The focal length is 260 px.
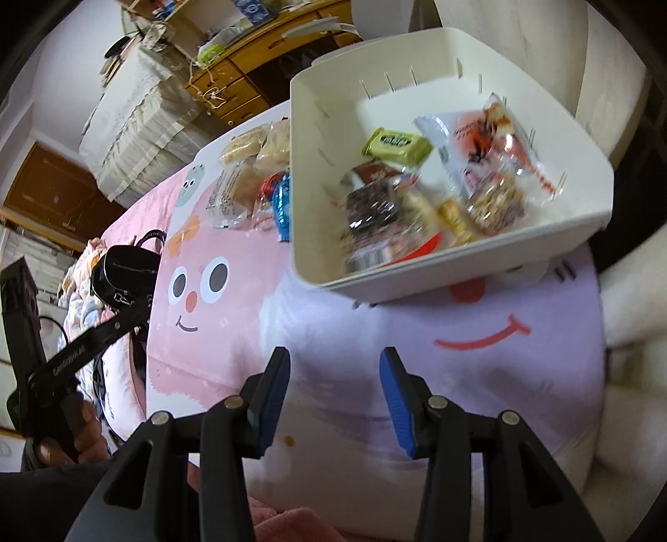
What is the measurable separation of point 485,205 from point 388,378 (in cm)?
16.2

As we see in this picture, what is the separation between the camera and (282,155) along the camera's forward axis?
281mm

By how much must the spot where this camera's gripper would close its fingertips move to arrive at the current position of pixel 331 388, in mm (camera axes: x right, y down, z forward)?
(-4, 57, 94)

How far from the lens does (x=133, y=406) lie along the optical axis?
1.674 feet

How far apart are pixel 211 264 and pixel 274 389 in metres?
0.314

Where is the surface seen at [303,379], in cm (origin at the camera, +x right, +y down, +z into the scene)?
(-3.0, 9.1, 23.8)

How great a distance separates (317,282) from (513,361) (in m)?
0.167

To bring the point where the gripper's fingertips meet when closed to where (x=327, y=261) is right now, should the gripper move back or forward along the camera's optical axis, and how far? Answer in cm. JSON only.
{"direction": "forward", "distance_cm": 5.8}

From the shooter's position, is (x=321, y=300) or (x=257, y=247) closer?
(x=321, y=300)

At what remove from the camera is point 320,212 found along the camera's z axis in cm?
20.5

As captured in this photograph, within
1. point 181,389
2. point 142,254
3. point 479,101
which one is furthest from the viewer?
point 142,254

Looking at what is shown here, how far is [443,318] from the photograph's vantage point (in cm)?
19.6

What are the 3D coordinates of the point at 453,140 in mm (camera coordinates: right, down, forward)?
(108, -134, 186)

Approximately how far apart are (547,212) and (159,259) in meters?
0.968

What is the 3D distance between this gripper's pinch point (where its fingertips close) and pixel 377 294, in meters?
0.071

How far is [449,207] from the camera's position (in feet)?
0.627

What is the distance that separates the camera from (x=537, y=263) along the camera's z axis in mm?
168

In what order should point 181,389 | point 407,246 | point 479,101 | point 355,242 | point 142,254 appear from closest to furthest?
point 407,246 < point 355,242 < point 479,101 < point 181,389 < point 142,254

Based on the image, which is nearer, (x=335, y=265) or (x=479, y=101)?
(x=335, y=265)

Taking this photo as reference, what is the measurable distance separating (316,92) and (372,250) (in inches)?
10.77

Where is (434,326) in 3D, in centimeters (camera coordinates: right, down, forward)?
(8.3, 3.2, 19.8)

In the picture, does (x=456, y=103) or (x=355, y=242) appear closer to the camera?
(x=355, y=242)

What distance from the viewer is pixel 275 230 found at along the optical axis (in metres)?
0.304

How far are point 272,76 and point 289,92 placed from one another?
0.178 meters

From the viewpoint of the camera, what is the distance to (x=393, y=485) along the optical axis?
0.173m

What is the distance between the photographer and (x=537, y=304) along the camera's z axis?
6.37 inches

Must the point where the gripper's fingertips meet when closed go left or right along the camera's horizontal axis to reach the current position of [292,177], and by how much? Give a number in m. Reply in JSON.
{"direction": "left", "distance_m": 0.034}
